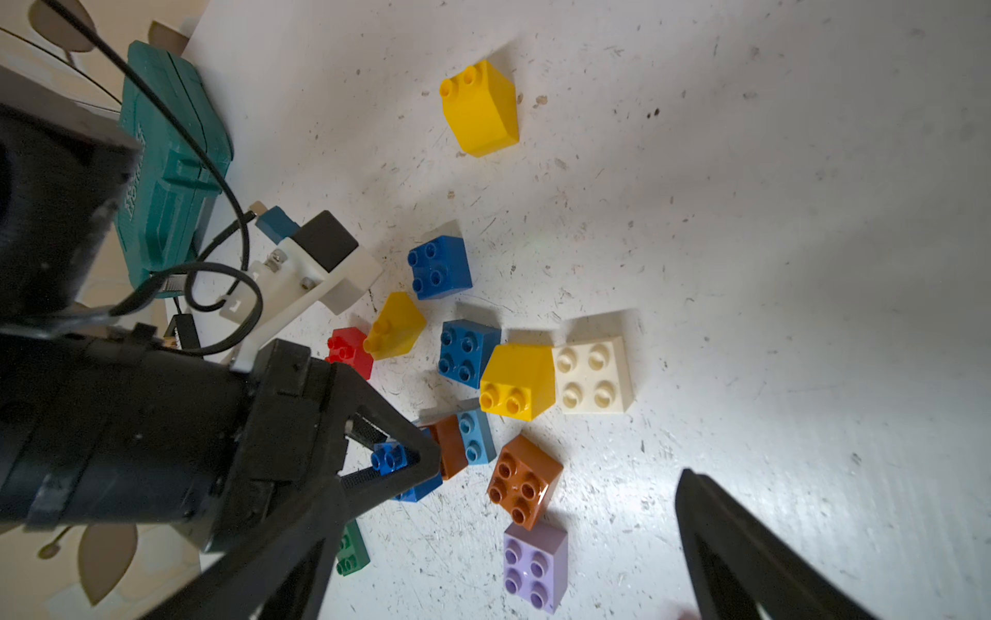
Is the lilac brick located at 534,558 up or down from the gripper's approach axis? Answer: To aim directly at the lilac brick located at 534,558, the end effector must shift, in its own frame, down.
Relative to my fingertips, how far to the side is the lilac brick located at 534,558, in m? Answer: Roughly 0.016 m right for the lilac brick located at 534,558.
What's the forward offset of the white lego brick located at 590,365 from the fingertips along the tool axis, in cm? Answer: Looks like 7.2 cm.
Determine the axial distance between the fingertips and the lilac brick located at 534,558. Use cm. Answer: 4.6 cm more.
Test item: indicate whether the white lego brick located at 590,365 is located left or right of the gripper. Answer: For the white lego brick located at 590,365, it's right.
